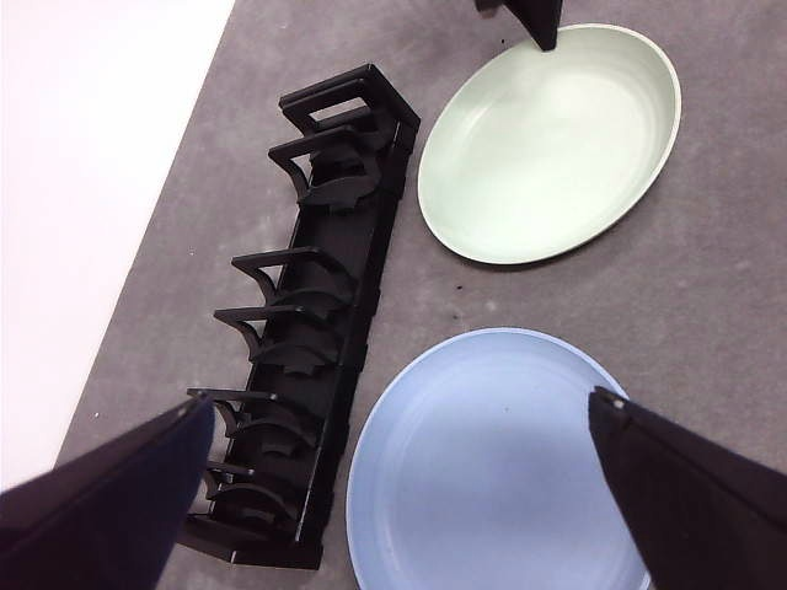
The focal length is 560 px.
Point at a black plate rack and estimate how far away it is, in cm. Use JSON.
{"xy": [285, 424], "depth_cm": 43.1}
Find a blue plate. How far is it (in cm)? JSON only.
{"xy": [480, 491], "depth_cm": 35.1}
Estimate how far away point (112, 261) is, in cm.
73.3
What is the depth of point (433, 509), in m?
0.364
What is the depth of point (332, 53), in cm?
67.9
